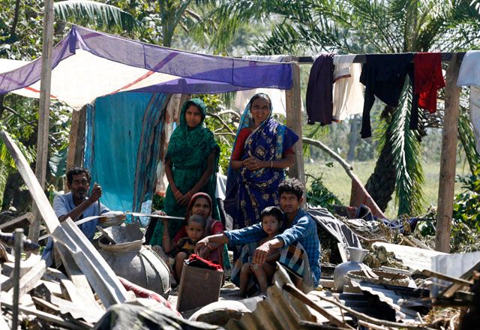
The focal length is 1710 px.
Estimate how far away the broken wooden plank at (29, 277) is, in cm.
962.1
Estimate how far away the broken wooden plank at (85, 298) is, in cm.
991.8
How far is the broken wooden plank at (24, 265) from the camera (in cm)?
1040.6
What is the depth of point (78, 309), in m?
9.406
